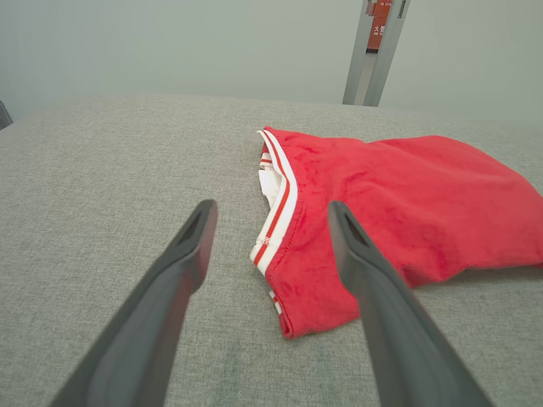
- What depth would a depth sensor at the camera report for pixel x=76, y=269? Tell me briefly.
- About 18.3 cm from the camera.
- Checking: how far is pixel x=72, y=334 from my camera right now? Tell me briefly.
- Close to 15.6 cm.
- From the camera, how far is pixel x=478, y=334? Answer in a sentence.
- It's 16.8 cm away.
- Tell me how far it is between pixel x=72, y=334 and pixel x=478, y=334. Tell me briefly.
- 24.2 cm
- How far is pixel x=138, y=138 from pixel x=90, y=256? Tell me briefly.
- About 16.3 cm, straight-line.
- Which has the larger depth value, pixel x=138, y=138 or pixel x=90, y=256? Answer in a sentence.
- The farther one is pixel x=138, y=138.
